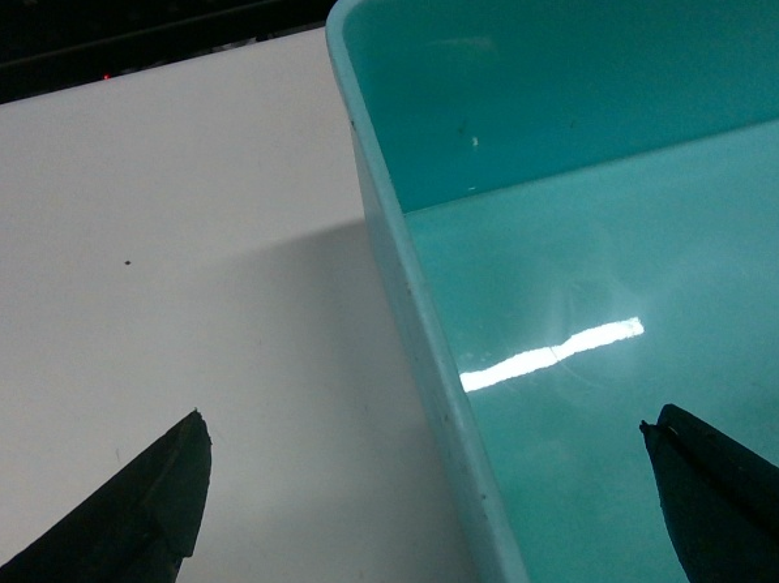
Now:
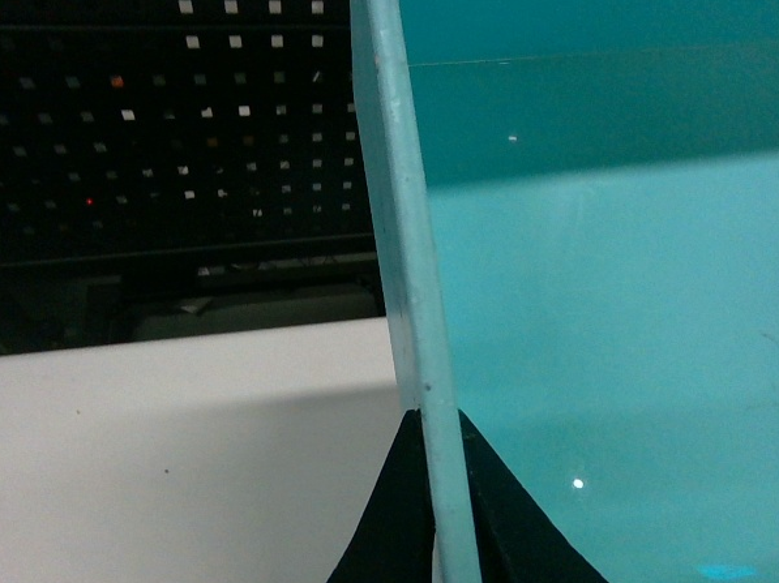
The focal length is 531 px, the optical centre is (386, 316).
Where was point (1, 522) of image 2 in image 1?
out of view
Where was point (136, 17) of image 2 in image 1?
out of view
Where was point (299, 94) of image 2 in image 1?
out of view
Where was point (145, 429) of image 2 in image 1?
[96, 166]
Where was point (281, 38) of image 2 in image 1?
out of view
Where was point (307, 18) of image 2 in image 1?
out of view
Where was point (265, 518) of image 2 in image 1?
[298, 248]
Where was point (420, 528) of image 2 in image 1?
on the gripper
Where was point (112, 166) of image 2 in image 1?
out of view
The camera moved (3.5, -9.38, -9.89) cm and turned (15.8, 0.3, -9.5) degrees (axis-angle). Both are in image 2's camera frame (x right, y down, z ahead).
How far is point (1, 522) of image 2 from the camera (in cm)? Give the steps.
Same point in image 1: out of view, so can't triangulate
Depth ≈ 30.2 cm
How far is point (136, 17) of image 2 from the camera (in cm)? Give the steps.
Same point in image 1: out of view, so can't triangulate
Depth ≈ 44.8 cm
